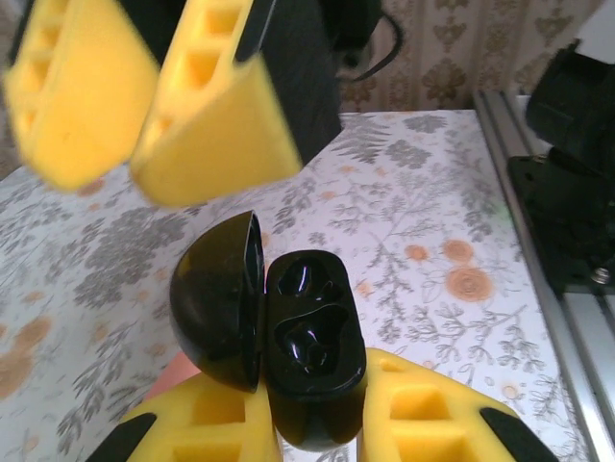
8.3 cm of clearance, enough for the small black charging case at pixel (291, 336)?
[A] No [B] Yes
[B]
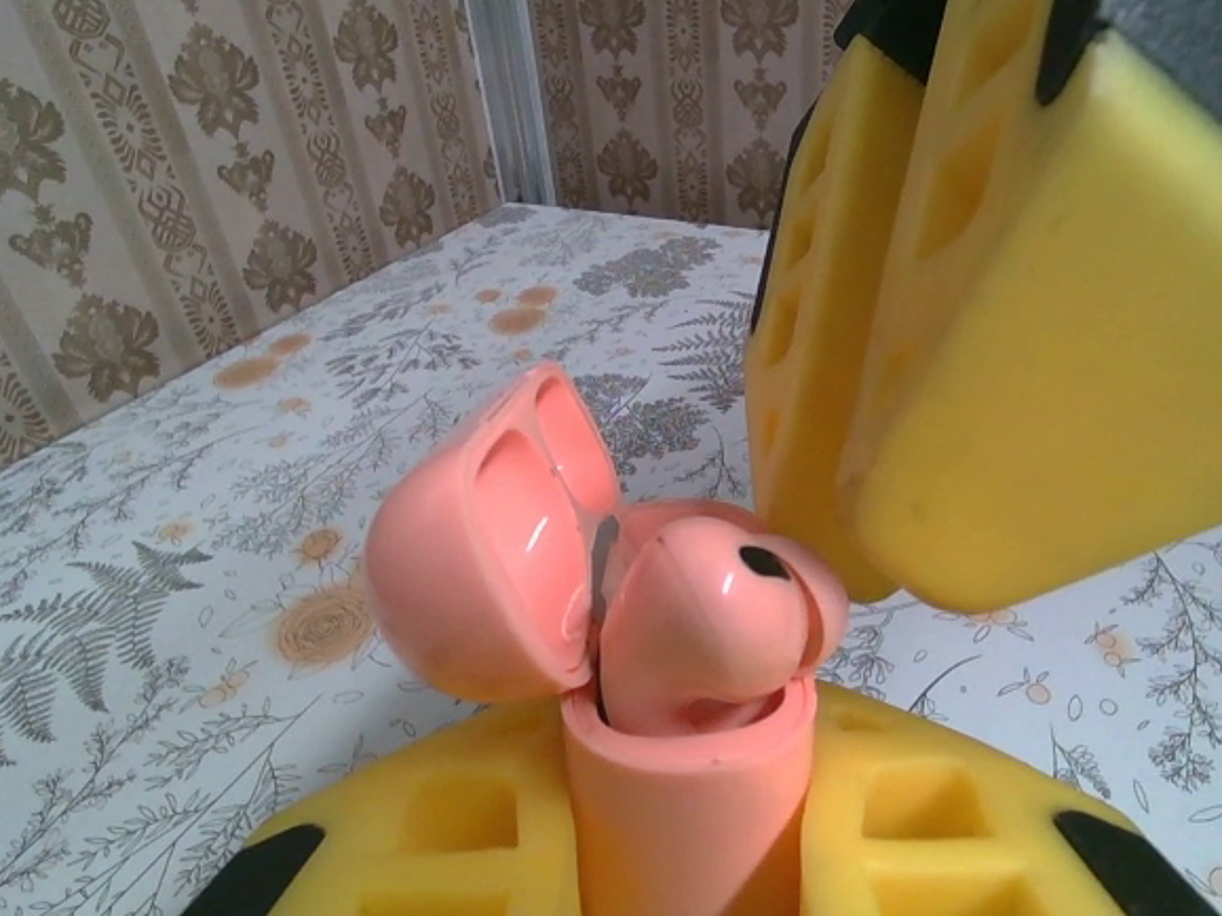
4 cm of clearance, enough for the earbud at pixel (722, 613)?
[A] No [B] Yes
[B]
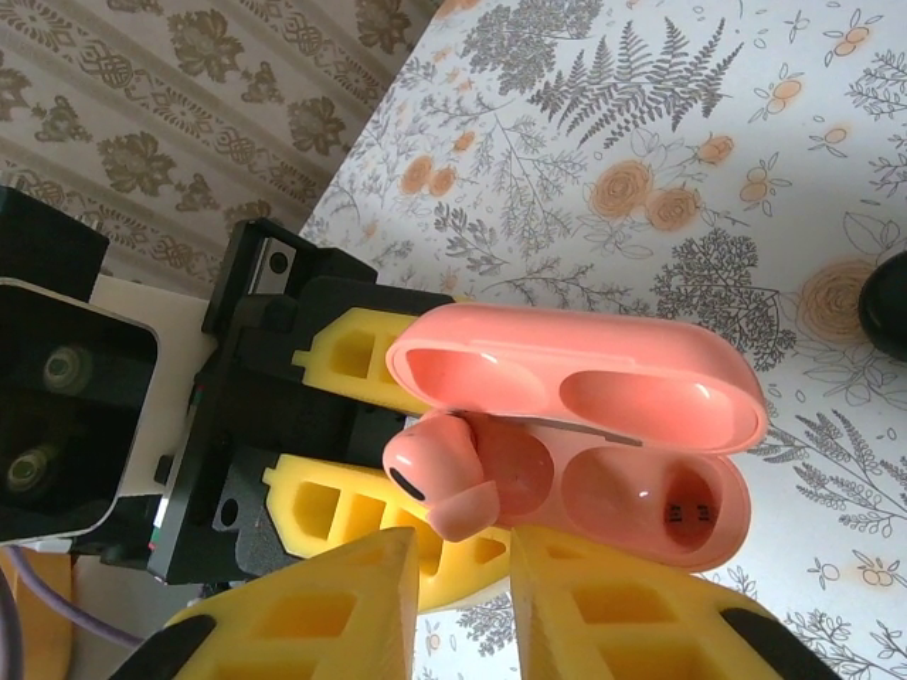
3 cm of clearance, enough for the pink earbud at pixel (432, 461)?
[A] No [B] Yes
[B]
